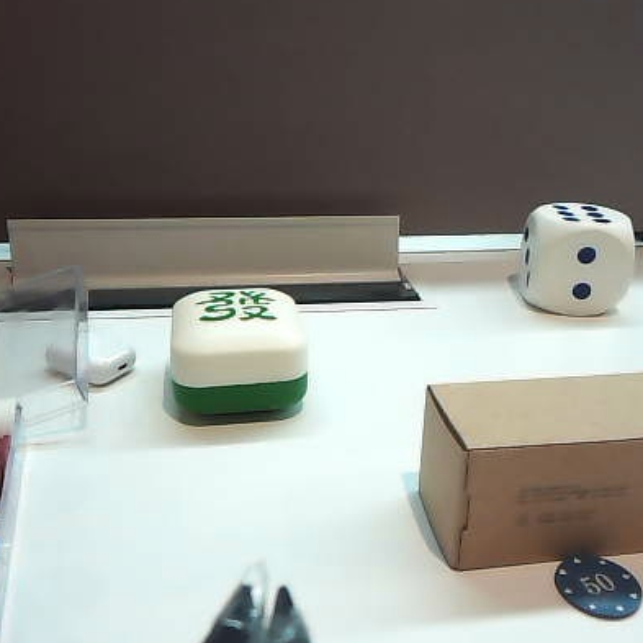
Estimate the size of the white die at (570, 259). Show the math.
True size: about 9.3 cm
Opposite edges: (521, 259), (634, 259)
Size in pixels = 634 - 521 = 113 px
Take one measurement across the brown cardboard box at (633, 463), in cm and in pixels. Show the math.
True size: about 8.8 cm
Opposite edges: (628, 375), (638, 549)
Size in pixels = sqrt((638 - 628)^2 + (549 - 375)^2) = 174 px
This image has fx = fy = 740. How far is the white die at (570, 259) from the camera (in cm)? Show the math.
Distance from the camera = focal length * true size / size in pixels = 740 * 9.3 / 113 = 60.9 cm
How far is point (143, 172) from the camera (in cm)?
70.6
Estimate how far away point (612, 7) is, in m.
0.703
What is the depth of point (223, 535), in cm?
37.1
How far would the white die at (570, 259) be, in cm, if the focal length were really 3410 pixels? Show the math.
Distance from the camera = focal length * true size / size in pixels = 3410 * 9.3 / 113 = 280.6 cm
